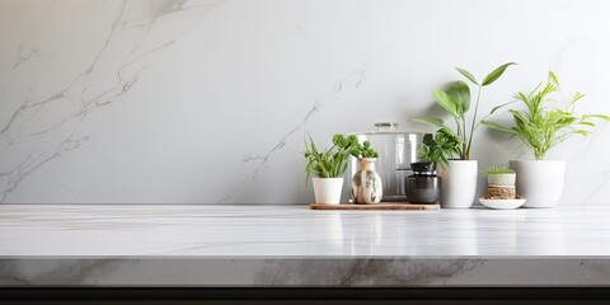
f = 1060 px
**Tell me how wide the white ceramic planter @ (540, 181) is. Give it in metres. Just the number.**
0.17

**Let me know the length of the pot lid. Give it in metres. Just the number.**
0.22

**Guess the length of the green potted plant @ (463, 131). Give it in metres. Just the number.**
0.42

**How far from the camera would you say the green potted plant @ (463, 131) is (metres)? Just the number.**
3.40

